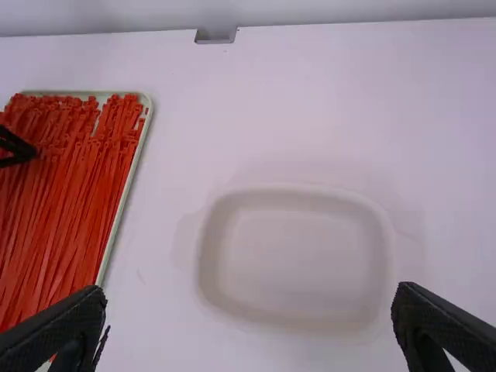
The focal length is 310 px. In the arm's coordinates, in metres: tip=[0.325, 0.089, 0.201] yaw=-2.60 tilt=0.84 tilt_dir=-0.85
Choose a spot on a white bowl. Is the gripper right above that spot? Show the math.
White bowl: at (295, 257)
Spot straight below the gripper: (297, 305)
Offset right in the image ~ 0.000 m
Offset up in the image ~ 0.048 m
Image right, in the arm's axes = (cos(yaw), sin(yaw)) = (cos(-2.60), sin(-2.60)) = (-0.857, -0.516)
Image up, in the arm's axes = (-sin(yaw), cos(yaw)) = (0.516, -0.857)
Move = offset right * image right + offset up * image up = 0.000 * (-0.857, -0.516) + 0.048 * (0.516, -0.857) = (0.025, -0.041) m
Target = tip + move = (0.325, 0.089) + (0.025, -0.041) = (0.350, 0.048) m
Distance to move = sqrt(0.025**2 + (-0.041)**2) = 0.048 m
Lined up (within 0.02 m)? 0.048 >= 0.02, so no
